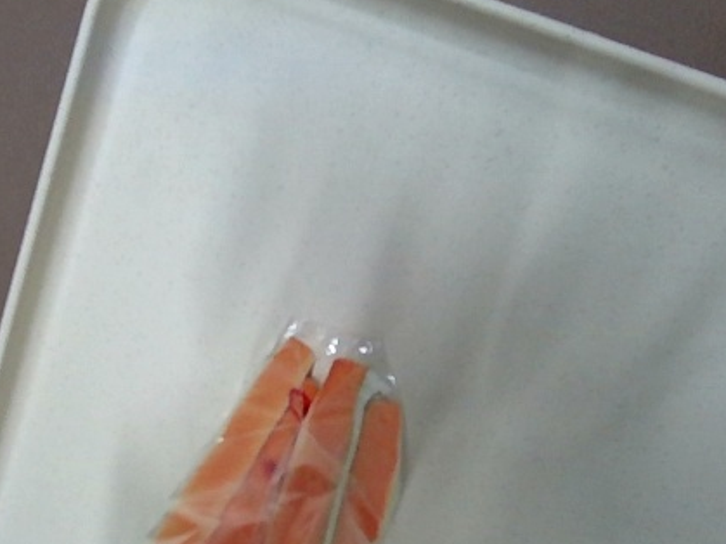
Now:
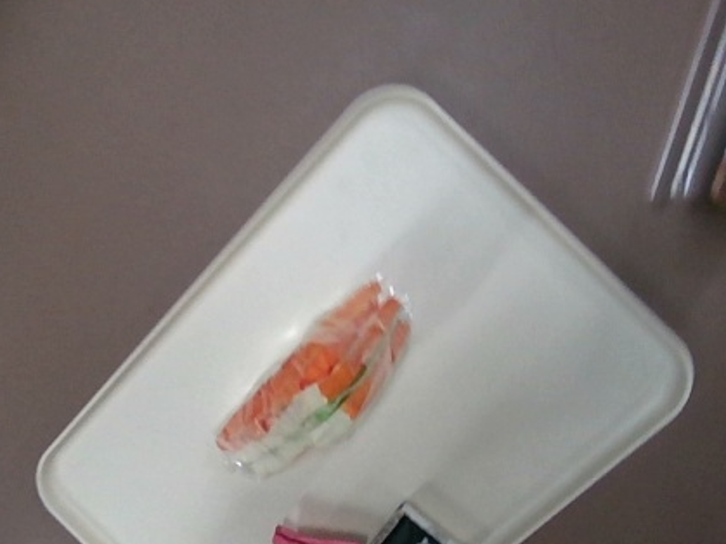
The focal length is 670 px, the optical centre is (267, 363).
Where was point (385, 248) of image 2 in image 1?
[282, 266]
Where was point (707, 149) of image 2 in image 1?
out of view
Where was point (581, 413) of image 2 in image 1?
out of view
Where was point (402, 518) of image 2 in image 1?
out of view
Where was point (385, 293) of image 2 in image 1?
[321, 354]
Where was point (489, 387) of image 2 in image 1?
[619, 463]
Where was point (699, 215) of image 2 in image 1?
out of view
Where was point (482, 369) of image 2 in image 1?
[589, 433]
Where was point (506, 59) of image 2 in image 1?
out of view
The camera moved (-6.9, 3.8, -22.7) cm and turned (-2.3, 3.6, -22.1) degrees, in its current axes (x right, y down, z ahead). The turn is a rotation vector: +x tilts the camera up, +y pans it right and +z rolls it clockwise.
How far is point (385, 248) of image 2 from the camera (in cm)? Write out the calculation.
Match in image 1: (282, 266)
Lens distortion: small
Corrected for the turn = (282, 266) rotated by (2.3, -3.6, 22.1) degrees = (282, 244)
Disparity in x = 282 - 385 = -103 px
Pixels from centre = 282 - 267 = 15 px
Depth = (focal length · move right - pixels from centre · move ahead) / disparity = (670 · (-6.9) - 15 · (-22.7)) / (-103) = (-4623 - (-340.5)) / (-103) = -4282.5 / (-103) = 41.6 cm
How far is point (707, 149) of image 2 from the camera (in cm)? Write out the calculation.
Match in image 1: out of view, so can't triangulate
Depth ≈ 37.4 cm
